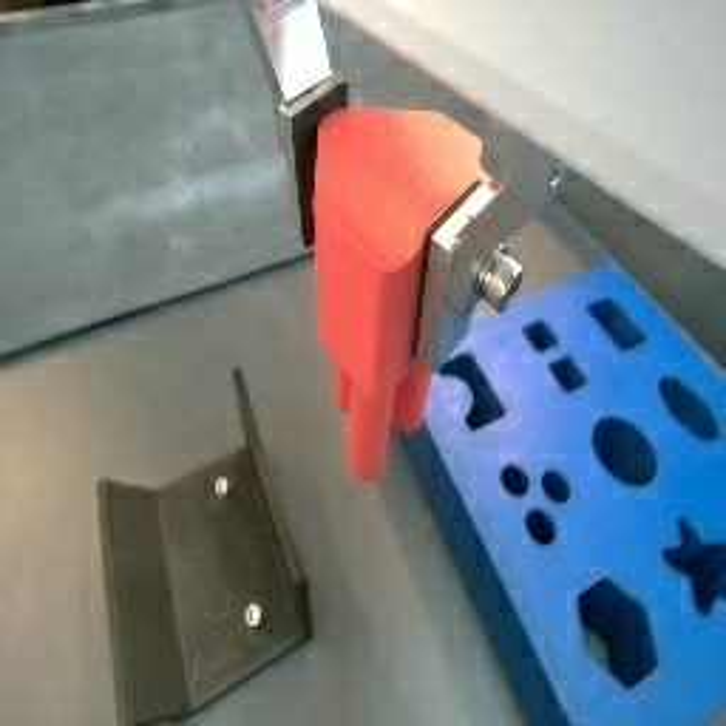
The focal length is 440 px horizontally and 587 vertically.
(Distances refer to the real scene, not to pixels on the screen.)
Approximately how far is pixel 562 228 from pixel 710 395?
0.756ft

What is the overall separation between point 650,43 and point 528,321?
32.2 centimetres

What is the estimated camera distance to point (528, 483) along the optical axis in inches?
11.30

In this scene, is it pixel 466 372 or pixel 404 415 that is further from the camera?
pixel 466 372

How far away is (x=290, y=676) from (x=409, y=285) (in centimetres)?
22.9

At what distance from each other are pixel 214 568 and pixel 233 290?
0.218m

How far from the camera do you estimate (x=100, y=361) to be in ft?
1.287

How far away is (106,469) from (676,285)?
0.539 metres

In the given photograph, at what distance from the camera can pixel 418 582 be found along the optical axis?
30.3 cm

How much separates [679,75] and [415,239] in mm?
62

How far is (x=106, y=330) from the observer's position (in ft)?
1.350

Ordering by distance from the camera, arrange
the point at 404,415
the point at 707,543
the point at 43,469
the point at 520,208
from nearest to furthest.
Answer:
the point at 520,208
the point at 404,415
the point at 707,543
the point at 43,469

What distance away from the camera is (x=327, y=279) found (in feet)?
0.429

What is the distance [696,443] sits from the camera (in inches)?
12.06

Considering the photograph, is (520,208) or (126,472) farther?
(126,472)

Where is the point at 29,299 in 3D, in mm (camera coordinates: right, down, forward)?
(-291, -43, 392)

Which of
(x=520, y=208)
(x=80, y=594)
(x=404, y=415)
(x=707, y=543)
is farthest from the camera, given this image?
(x=80, y=594)

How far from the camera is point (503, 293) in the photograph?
4.52 inches

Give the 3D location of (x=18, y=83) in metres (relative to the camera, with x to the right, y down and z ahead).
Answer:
(-0.300, -0.187, 0.391)

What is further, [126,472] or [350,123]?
[126,472]

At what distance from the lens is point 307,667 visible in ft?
0.900

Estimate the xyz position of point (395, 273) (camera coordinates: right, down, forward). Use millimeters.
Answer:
(10, -17, 110)

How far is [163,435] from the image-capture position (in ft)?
1.169
